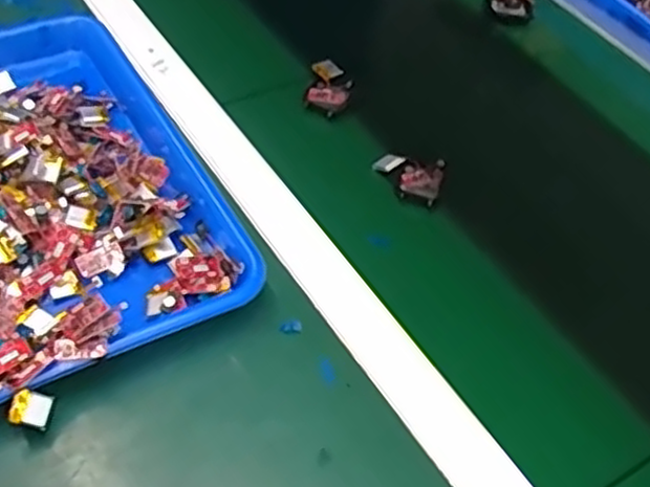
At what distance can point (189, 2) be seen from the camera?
1850 millimetres

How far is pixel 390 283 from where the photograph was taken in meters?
0.583

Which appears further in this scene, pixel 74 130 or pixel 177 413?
pixel 74 130

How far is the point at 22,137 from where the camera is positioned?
52.4cm

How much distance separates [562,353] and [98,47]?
0.448 m

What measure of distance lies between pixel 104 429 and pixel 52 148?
21.3 cm

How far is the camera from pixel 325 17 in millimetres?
1952

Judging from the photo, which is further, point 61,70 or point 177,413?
point 61,70

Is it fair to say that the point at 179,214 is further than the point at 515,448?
No

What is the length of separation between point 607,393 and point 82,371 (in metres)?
0.380

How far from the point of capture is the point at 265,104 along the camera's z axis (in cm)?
64.0

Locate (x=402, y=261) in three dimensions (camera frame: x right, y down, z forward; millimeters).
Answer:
(58, 14, 578)

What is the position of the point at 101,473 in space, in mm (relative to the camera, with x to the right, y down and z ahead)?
(-127, 130, 419)

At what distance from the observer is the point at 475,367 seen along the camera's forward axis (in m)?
0.594

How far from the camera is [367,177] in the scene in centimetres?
60.0

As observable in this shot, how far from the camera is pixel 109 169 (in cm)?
53.4

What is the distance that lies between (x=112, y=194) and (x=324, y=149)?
0.182 metres

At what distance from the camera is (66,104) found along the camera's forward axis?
57.4 cm

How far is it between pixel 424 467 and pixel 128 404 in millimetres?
179

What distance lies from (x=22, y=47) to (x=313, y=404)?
0.389 m

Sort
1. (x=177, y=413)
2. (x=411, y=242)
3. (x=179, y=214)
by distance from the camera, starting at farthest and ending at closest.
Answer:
(x=411, y=242), (x=179, y=214), (x=177, y=413)

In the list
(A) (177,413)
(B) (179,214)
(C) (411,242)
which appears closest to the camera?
(A) (177,413)

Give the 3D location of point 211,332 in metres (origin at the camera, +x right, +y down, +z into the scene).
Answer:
(-0.073, 0.057, 0.479)
